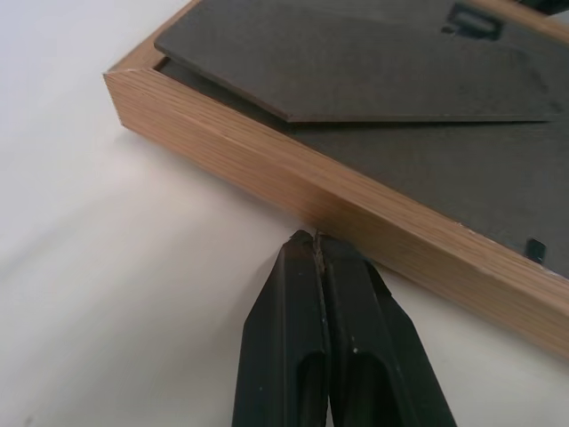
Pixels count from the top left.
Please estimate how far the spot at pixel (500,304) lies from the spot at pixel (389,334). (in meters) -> Approx. 0.041 m
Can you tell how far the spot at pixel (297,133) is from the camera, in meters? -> Approx. 0.087 m
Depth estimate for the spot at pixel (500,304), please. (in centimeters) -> Approx. 8.4 cm
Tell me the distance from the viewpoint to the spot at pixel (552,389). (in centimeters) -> Approx. 9.8 cm
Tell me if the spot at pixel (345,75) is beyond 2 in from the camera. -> Yes
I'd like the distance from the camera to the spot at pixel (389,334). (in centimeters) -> Approx. 6.1 cm
